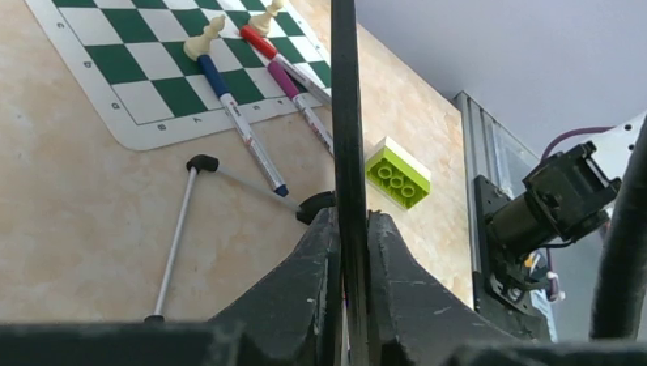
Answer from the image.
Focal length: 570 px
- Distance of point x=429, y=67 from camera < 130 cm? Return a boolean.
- True
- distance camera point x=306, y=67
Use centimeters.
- Close to 61.5 cm.
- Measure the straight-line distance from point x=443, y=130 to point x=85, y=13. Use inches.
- Around 19.0 in.
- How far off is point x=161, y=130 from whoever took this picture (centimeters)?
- I'd say 41.7 cm.
